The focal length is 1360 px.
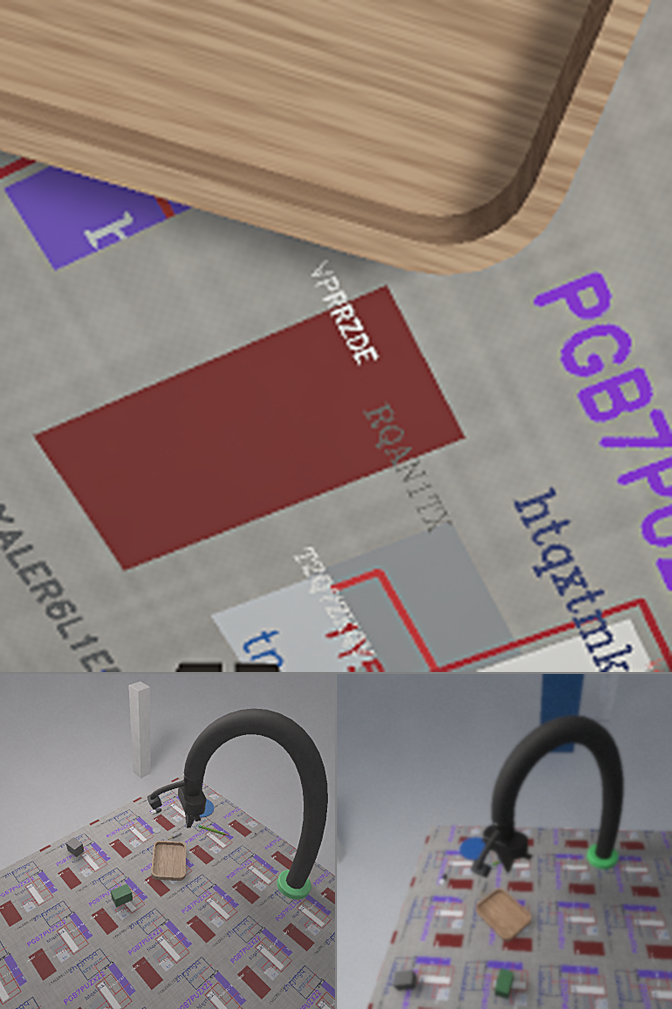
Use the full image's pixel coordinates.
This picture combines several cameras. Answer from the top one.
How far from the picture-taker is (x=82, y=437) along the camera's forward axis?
0.838 ft

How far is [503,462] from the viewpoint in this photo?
0.258 meters

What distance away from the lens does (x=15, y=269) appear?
0.239 m

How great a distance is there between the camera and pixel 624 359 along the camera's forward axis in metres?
0.248

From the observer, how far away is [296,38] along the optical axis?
8.53 inches

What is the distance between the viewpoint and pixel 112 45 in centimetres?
21.7

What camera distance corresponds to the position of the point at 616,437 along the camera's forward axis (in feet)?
0.838

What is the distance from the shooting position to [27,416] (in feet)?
0.830

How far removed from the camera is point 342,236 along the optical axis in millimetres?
220
